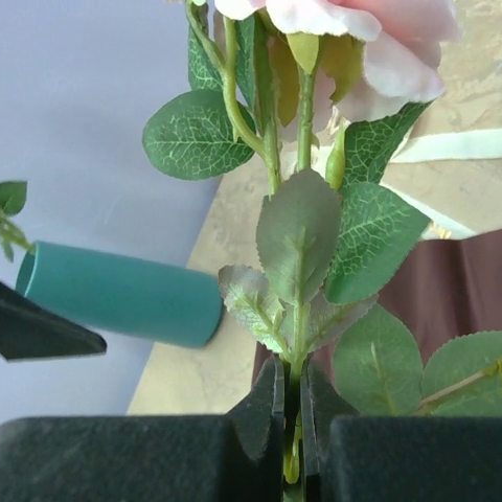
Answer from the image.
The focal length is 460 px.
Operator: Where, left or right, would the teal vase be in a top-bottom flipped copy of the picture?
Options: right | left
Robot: left
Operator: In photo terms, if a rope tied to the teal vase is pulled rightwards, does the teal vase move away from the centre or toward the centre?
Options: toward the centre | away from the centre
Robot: toward the centre
